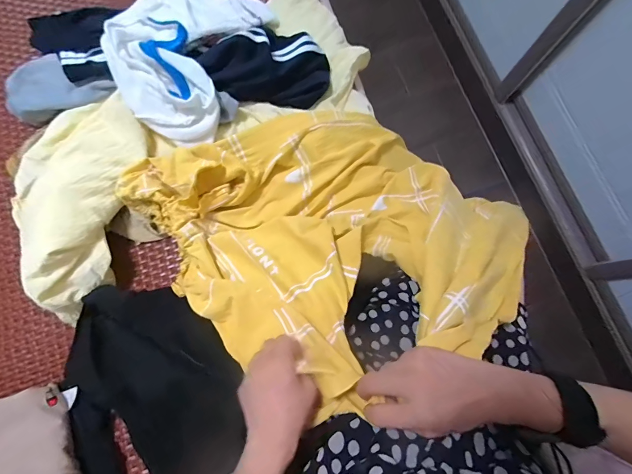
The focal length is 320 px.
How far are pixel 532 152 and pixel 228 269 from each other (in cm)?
103.5

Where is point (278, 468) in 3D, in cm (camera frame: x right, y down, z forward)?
(-3.8, 23.4, 32.3)

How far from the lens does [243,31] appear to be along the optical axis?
1.745 feet

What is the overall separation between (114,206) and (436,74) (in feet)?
4.30

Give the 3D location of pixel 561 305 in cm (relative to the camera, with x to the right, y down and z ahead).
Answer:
(79.2, 22.1, 102.9)

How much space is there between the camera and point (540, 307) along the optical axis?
1075mm

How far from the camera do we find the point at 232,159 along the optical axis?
1.744 ft

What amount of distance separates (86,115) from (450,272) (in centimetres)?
63.4

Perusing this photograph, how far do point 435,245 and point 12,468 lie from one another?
2.124ft

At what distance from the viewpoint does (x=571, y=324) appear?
3.316 ft

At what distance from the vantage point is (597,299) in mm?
928

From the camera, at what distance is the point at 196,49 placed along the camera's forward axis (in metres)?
0.53

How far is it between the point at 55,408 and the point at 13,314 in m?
0.20

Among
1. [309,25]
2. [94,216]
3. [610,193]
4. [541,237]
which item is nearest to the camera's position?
[94,216]

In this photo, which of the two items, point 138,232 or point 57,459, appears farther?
point 138,232

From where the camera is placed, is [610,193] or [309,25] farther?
[610,193]

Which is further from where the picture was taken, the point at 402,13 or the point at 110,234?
the point at 402,13

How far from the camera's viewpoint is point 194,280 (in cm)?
49.4

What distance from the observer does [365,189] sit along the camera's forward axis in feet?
1.86

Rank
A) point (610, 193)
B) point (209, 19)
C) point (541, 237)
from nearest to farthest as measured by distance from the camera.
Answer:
1. point (209, 19)
2. point (610, 193)
3. point (541, 237)

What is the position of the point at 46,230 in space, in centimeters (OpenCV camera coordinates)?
(-39.5, -0.9, 46.8)

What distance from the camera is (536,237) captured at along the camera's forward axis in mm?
1059

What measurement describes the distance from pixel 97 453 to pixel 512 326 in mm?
644
